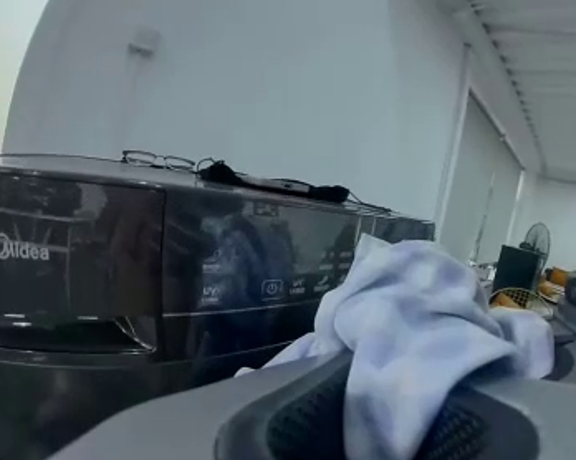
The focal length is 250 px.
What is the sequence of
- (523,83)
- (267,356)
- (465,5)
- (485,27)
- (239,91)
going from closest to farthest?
(267,356) → (239,91) → (465,5) → (485,27) → (523,83)

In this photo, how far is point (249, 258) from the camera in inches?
8.22

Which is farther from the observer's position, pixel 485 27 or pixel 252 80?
pixel 485 27

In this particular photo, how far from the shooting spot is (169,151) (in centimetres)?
83.1

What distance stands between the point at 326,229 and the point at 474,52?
2.48 metres

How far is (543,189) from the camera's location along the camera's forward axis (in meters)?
2.95

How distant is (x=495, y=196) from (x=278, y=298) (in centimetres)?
386.0

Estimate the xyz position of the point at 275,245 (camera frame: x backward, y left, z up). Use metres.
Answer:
(-0.218, 0.011, -0.013)

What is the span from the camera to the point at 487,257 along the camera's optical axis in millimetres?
3029

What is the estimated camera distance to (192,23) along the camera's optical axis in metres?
0.73

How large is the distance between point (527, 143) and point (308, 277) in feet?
15.15

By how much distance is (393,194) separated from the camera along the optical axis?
138.6 cm

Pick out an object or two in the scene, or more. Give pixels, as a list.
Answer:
- cloth (412,343)

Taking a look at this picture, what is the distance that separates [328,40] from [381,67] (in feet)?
1.15

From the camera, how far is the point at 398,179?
1379mm

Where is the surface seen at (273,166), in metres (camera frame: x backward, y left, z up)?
(-1.011, 0.061, 0.254)

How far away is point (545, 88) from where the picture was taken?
5.073 ft

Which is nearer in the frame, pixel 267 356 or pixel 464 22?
pixel 267 356
